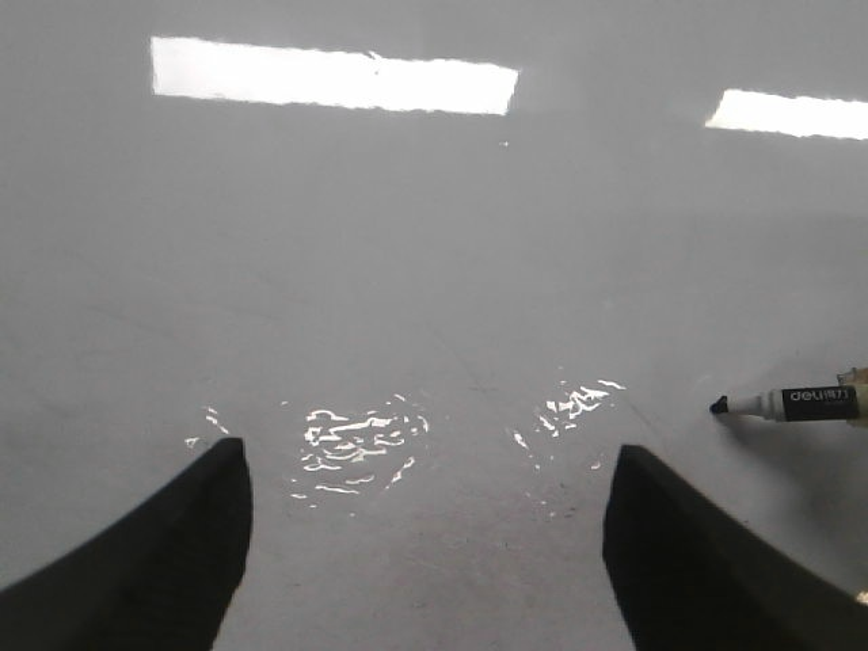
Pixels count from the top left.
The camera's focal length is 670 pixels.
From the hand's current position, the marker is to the right.
